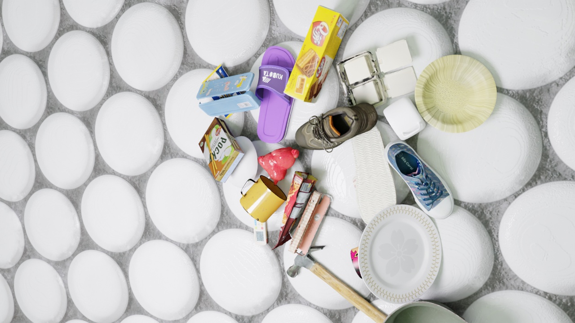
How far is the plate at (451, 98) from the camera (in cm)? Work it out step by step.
Edge pixels: (414, 93), (497, 93)
Actual size across the view ~ 19.7 cm
Apparent size = 497 - 414 = 83 px
Focal length ~ 410 px
Distance from the camera = focal length * actual size / apparent size = 410 * 19.7 / 83 = 97.3 cm
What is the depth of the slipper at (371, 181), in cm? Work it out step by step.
Edge pixels: (362, 133), (378, 213)
Actual size across the view ~ 21.2 cm
Apparent size = sqrt((378 - 362)**2 + (213 - 133)**2) = 82 px
Distance from the camera = focal length * actual size / apparent size = 410 * 21.2 / 82 = 106.0 cm
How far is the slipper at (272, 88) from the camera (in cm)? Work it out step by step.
Edge pixels: (276, 45), (272, 142)
Actual size across the view ~ 26.5 cm
Apparent size = sqrt((276 - 272)**2 + (142 - 45)**2) = 97 px
Distance from the camera = focal length * actual size / apparent size = 410 * 26.5 / 97 = 112.0 cm
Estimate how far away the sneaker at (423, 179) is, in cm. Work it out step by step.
Edge pixels: (394, 141), (447, 217)
Actual size across the view ~ 22.4 cm
Apparent size = sqrt((447 - 394)**2 + (217 - 141)**2) = 93 px
Distance from the camera = focal length * actual size / apparent size = 410 * 22.4 / 93 = 98.8 cm
